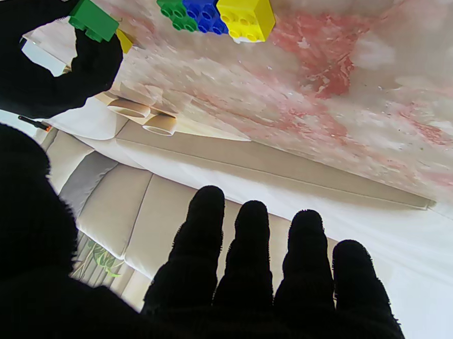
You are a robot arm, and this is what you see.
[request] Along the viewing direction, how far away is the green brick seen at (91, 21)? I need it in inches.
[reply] 9 inches
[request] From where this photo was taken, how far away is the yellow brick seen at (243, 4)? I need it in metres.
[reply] 0.19 metres
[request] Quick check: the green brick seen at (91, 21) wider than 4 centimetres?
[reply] no
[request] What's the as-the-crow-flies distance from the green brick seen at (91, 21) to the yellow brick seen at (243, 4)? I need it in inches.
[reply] 6 inches
